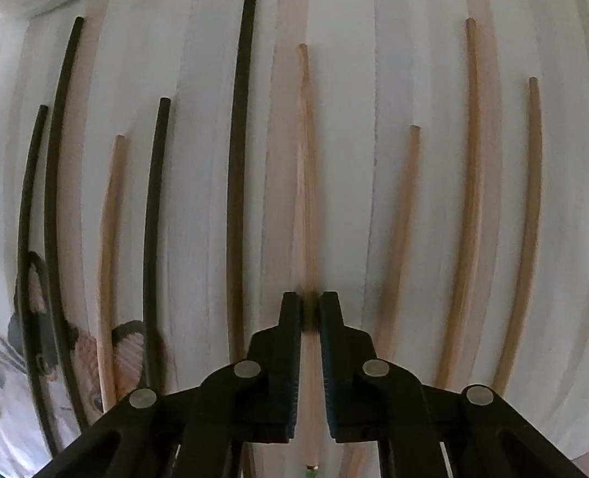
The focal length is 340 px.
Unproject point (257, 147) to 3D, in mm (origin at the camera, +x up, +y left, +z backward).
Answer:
(32, 13, -115)

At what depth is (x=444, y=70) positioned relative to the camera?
10.4 centimetres

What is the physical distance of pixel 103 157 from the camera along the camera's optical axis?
11.9 cm

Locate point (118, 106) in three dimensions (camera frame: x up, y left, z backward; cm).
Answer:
(5.2, 7.2, -11.6)

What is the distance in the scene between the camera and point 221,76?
0.363 feet

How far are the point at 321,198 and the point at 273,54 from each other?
5.6 cm

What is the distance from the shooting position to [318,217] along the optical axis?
0.118m

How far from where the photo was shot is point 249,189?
11.8 centimetres

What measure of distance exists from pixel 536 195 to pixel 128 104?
169mm

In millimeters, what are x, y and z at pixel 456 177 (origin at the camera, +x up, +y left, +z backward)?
(22, -58, -110)

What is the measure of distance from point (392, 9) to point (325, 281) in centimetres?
10.7

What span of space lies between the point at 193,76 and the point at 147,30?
0.034 m

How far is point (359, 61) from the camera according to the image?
0.106 metres

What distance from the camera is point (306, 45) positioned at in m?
0.107

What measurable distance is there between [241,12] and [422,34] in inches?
2.75

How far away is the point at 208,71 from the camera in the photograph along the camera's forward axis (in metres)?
0.111

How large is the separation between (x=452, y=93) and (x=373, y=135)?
3.5 centimetres

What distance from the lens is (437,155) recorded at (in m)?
0.109
